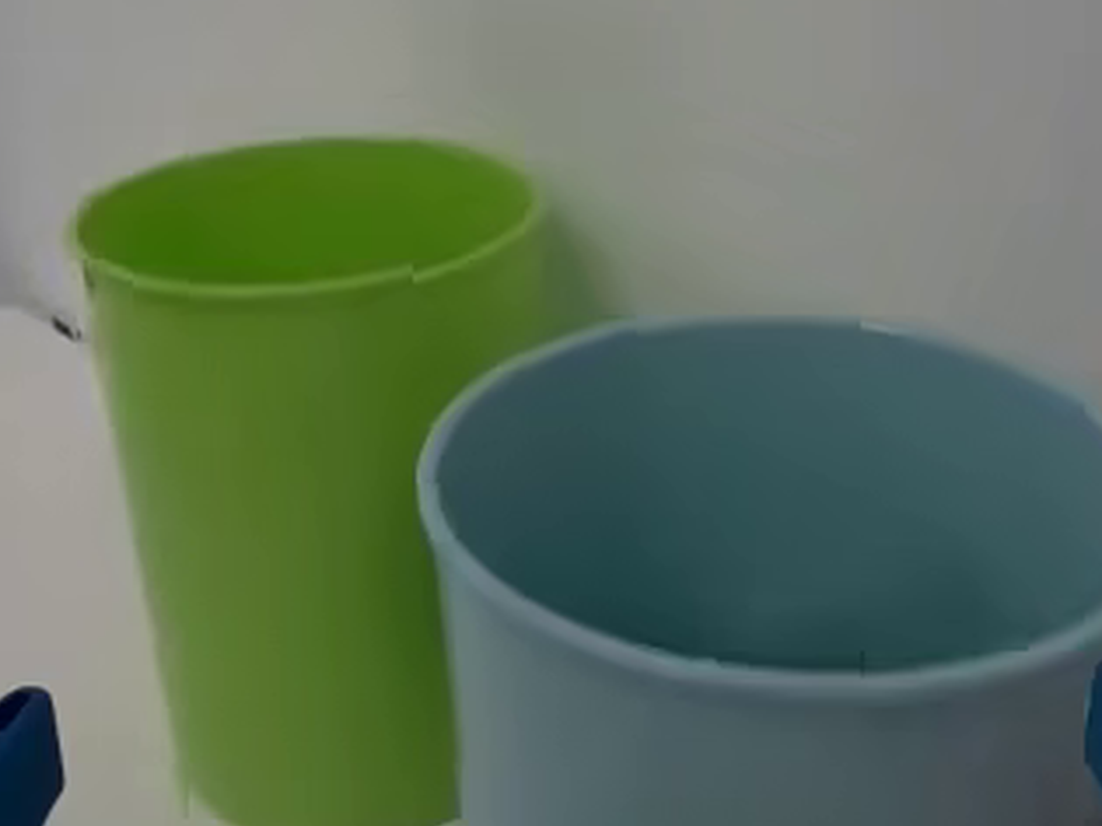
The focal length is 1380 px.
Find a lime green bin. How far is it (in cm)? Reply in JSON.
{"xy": [274, 372], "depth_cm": 42.1}
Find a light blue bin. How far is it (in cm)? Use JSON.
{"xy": [771, 729], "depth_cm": 24.0}
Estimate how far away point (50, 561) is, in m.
0.685
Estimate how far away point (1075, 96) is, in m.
0.365
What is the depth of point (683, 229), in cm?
48.2
